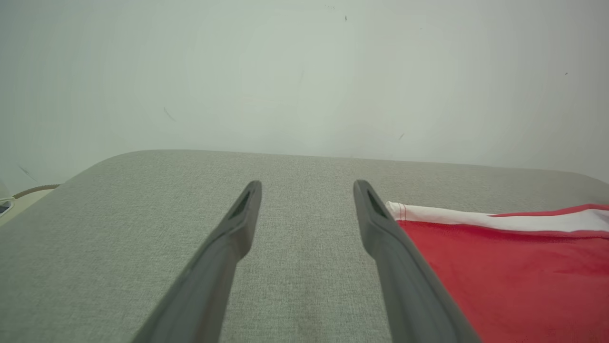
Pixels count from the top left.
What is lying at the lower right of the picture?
It is a piece of red fabric with a white band, perhaps a garment.
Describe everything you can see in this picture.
Two dark gripper fingers reach in from the bottom over a wide, grey, textured surface. A red piece of fabric with a white band lies at the right side. Behind the surface is a plain pale wall with a few small marks on it.
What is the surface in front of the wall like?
Grey, flat and finely textured
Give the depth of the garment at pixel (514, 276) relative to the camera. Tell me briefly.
Around 19.8 centimeters.
